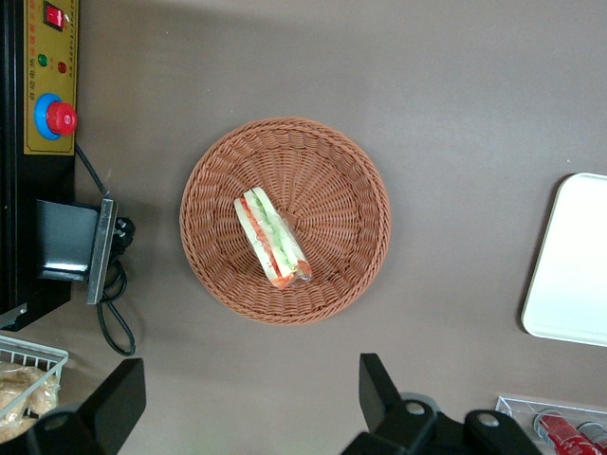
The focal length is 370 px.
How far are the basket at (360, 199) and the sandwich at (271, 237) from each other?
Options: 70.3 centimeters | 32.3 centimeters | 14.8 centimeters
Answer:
14.8 centimeters
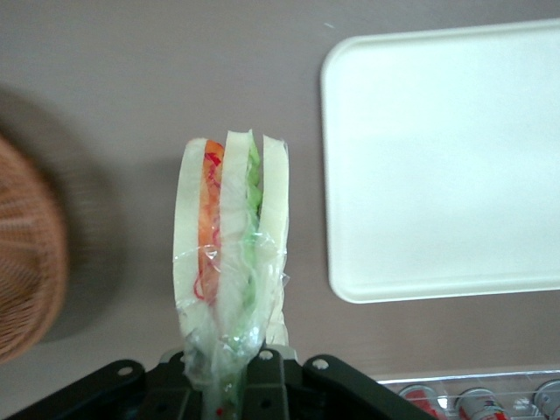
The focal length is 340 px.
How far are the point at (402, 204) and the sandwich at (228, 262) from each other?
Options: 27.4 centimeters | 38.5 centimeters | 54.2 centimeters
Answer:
27.4 centimeters
